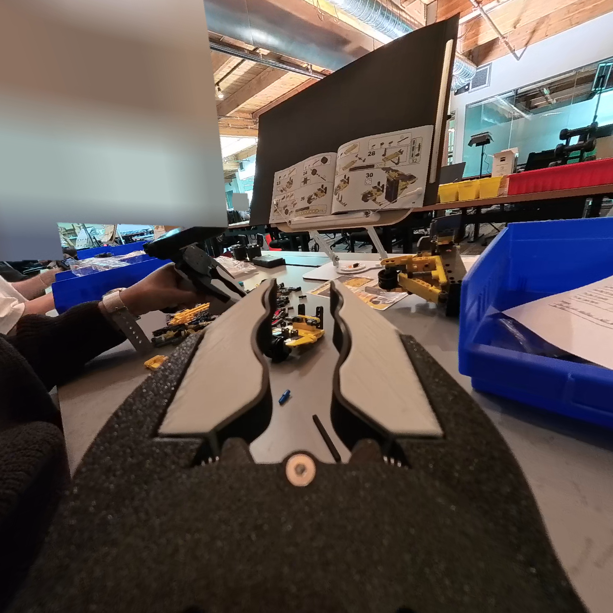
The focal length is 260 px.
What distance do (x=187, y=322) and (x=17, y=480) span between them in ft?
1.031

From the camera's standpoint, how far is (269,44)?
2.799 metres

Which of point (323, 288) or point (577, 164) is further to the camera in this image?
point (577, 164)

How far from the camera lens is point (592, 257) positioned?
334 millimetres

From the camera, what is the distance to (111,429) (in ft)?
0.207

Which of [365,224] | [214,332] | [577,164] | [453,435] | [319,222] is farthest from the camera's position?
[577,164]

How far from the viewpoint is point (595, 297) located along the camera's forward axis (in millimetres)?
269

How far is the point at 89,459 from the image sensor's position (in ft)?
0.188

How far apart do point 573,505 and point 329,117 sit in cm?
63.1

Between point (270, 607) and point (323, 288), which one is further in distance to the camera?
point (323, 288)

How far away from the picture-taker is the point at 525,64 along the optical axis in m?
4.615

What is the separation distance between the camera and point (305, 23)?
2.872 meters

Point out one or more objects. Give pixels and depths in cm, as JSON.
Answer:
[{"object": "loose blue pin", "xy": [284, 396], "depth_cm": 25.4}, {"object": "blue bin", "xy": [530, 365], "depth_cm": 17.8}, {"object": "instruction booklet", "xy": [348, 179], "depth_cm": 48.0}, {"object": "partly built yellow model", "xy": [421, 275], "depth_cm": 37.3}]

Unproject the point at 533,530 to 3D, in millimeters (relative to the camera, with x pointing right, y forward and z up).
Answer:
(42, 47, -41)

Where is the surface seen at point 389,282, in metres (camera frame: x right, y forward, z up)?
(0.128, 0.398, 0.038)

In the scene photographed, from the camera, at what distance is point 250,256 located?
987 millimetres

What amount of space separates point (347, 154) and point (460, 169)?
92.63 inches

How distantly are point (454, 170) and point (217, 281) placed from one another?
2.616m
